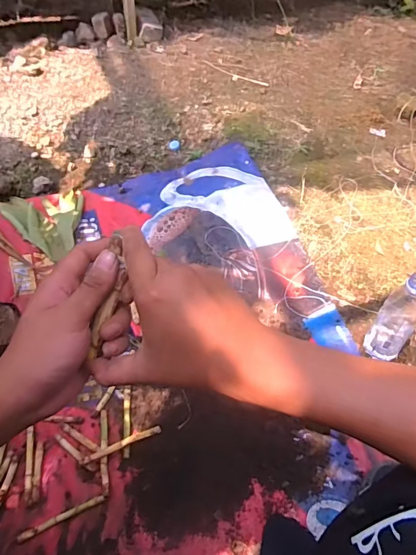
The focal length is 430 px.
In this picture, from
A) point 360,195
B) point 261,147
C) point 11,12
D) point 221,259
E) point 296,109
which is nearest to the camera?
point 221,259

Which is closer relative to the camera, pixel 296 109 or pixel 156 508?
pixel 156 508

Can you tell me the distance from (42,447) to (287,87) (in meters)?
1.480

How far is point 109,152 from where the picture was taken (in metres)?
1.346

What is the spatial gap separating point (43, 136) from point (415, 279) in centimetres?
121.1

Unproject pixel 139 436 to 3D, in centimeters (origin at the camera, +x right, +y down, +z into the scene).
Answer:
(-11.9, 27.6, 74.4)

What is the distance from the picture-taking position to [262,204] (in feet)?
3.563

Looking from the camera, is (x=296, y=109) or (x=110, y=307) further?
(x=296, y=109)

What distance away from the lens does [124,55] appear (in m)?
1.792

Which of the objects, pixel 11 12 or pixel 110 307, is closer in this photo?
pixel 110 307

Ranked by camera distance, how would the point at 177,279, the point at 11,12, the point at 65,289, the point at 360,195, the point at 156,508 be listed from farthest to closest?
the point at 11,12
the point at 360,195
the point at 156,508
the point at 65,289
the point at 177,279

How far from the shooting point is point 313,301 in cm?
92.1

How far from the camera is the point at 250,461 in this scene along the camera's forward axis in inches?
28.78

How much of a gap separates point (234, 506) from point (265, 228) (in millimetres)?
604

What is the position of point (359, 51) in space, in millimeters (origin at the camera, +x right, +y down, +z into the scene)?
(682, -1015, 1925)

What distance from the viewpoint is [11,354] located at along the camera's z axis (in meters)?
0.299

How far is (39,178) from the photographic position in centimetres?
124.8

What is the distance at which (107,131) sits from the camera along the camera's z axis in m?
1.433

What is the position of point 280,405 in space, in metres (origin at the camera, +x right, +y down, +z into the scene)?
(0.050, 0.088, 0.295)

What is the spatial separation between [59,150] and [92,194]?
0.272m

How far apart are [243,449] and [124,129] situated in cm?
110.2

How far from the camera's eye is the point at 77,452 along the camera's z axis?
747 millimetres

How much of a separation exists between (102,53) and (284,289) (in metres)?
1.439
